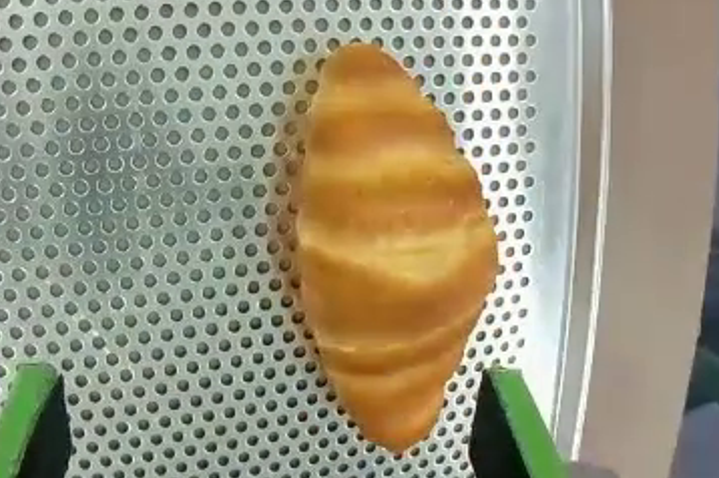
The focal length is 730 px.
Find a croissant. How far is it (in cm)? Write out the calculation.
Position in the image: (398, 256)
Opposite edges: (297, 252), (494, 240)
Apparent span = sqrt((494 - 297)^2 + (252 - 240)^2) = 197 px
Actual span: about 6.3 cm
Distance from the camera = focal length * actual span / apparent span = 730 * 6.3 / 197 = 23.3 cm
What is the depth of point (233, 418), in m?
0.263
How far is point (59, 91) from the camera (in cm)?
22.8
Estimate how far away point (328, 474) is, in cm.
27.9
